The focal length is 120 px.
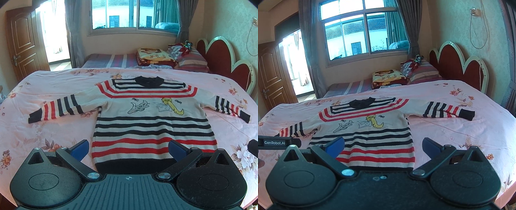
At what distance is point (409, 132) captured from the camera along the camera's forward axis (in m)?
0.452

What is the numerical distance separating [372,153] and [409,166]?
133 millimetres

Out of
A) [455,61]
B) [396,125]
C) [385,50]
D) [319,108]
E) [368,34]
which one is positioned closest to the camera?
[396,125]

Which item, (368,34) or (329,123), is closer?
(329,123)

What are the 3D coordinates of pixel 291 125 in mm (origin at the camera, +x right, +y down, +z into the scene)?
(-601, 96, 593)

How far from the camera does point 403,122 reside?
511 mm

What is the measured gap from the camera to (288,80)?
210.6 centimetres

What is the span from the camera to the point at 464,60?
1.173m

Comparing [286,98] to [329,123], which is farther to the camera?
[286,98]

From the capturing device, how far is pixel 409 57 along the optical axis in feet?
6.789

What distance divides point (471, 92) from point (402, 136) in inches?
24.29

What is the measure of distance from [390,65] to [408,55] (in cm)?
38.2

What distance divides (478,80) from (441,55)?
882mm

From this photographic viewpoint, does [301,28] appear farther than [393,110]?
Yes

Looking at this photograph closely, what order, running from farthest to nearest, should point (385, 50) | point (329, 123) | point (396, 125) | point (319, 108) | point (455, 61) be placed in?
1. point (385, 50)
2. point (455, 61)
3. point (319, 108)
4. point (329, 123)
5. point (396, 125)

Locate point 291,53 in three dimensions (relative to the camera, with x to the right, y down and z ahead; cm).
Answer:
(-290.5, -176.1, 255.4)

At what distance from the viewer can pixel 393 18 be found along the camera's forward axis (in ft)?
6.046

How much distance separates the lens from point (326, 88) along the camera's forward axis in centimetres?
217.8

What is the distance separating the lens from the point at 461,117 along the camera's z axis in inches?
18.93

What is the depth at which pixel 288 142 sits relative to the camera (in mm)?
141

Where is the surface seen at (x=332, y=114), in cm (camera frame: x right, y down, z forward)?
(-29.7, 2.6, 63.7)

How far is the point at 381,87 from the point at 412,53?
109.5cm

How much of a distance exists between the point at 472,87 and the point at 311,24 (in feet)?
8.224
